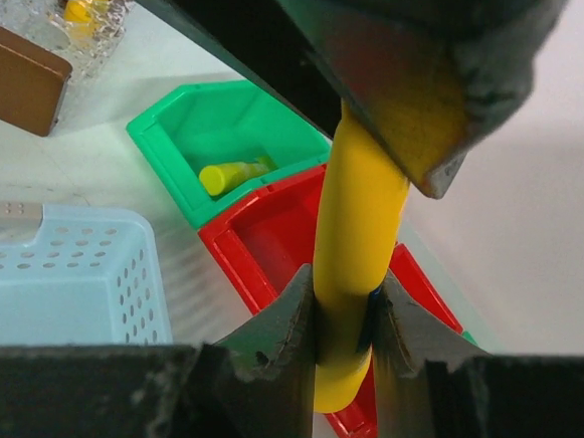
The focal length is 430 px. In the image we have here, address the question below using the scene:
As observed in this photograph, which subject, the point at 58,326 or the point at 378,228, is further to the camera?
the point at 58,326

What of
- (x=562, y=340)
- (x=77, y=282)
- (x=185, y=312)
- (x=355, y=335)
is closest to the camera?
(x=355, y=335)

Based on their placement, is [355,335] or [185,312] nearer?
[355,335]

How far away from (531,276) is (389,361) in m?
0.62

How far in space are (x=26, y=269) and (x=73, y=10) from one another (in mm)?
254

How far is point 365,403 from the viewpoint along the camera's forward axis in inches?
17.02

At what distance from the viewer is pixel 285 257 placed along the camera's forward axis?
48.0cm

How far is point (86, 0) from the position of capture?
42.8 centimetres

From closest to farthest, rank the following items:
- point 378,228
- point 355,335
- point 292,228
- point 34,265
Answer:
1. point 378,228
2. point 355,335
3. point 34,265
4. point 292,228

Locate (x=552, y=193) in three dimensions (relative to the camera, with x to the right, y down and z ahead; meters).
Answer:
(0.344, -0.034, 0.533)

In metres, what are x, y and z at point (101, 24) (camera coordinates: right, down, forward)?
(-0.178, -0.184, 0.432)

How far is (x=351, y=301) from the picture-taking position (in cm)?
11.3

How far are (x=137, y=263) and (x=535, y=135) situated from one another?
48.7 centimetres

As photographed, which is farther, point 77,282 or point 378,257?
point 77,282

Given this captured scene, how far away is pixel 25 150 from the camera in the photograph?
0.39 metres

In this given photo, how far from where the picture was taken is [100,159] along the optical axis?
423 mm

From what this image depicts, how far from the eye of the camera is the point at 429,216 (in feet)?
2.14

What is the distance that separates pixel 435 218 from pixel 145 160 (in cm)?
42.0

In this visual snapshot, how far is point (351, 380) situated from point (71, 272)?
0.28m

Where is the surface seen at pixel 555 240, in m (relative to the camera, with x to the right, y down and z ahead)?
(0.360, 0.030, 0.550)

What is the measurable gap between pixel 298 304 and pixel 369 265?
20mm

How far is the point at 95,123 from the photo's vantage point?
0.44 metres

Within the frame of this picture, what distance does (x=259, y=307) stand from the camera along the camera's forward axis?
15.47 inches
